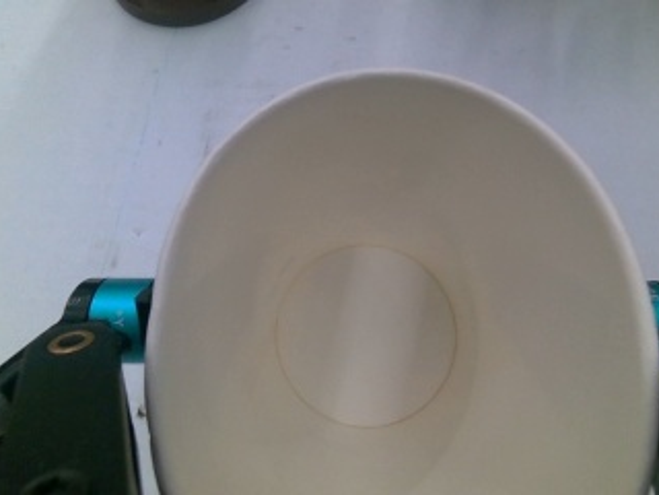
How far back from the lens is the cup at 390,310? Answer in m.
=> 0.116 m
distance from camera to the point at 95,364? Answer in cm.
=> 6.4 cm
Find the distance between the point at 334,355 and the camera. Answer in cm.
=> 11.5 cm
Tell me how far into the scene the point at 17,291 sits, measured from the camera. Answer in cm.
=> 22.7 cm
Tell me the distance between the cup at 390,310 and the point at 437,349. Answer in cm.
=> 1.5 cm
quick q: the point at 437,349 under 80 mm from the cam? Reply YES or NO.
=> NO
